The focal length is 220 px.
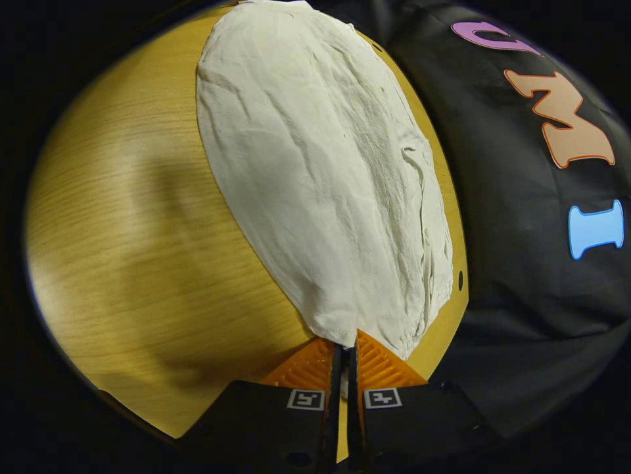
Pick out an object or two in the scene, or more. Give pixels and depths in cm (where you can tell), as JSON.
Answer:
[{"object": "trousers", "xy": [328, 190], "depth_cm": 12.5}, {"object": "table", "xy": [138, 250]}]

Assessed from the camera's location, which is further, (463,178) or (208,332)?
(463,178)

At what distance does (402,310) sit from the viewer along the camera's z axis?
0.162 m

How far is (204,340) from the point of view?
0.259 feet

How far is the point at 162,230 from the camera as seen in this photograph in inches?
2.93

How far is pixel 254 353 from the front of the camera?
9.3 centimetres

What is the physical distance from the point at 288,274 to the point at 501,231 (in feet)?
1.977

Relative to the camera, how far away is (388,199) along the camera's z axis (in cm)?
16.5

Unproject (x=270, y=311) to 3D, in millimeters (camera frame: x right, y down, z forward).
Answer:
(-25, 45, 105)

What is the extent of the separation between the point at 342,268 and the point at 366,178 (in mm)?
84

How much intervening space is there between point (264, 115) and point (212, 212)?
69 mm

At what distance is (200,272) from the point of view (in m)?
0.085

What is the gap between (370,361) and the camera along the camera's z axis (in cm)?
9.3

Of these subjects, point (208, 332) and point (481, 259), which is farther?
point (481, 259)

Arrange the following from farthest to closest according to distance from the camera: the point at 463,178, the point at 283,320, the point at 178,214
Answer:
1. the point at 463,178
2. the point at 283,320
3. the point at 178,214

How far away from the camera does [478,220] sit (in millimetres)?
468

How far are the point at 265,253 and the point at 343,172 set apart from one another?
0.079 metres

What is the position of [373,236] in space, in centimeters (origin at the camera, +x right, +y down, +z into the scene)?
(4.1, 0.0, 14.5)
